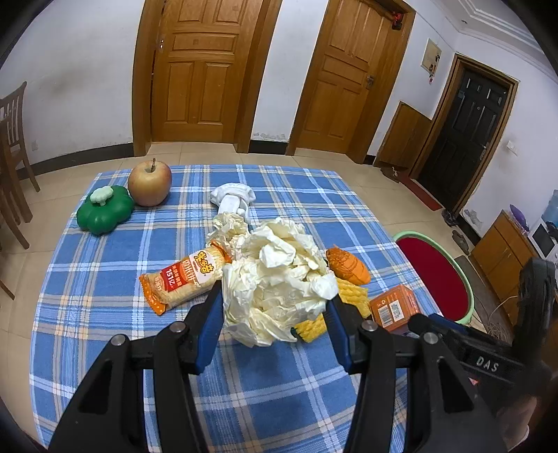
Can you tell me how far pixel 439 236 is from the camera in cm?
155.1

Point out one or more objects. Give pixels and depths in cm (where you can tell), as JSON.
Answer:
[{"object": "table", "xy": [75, 331]}, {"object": "crumpled paper wad", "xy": [279, 275], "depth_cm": 10.0}]

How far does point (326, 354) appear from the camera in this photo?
0.18m

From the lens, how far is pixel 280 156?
1.85m

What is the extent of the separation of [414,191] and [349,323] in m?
2.66

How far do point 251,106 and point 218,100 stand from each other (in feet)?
1.08

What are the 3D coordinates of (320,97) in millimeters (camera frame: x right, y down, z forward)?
(424, -1295, 1769)

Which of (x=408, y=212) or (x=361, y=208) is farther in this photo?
(x=408, y=212)

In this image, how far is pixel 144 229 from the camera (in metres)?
0.25

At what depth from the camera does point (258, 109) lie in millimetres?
1520

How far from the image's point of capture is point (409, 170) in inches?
98.15

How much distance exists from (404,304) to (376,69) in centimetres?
247.4

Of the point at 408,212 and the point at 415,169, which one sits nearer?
the point at 408,212

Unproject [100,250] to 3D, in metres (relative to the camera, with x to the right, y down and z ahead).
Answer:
(-0.224, 0.025, 0.205)

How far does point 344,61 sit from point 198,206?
7.034 feet

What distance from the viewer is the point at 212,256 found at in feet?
0.65

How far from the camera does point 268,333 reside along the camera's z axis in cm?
9.8

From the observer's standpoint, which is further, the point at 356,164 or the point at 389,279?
the point at 356,164
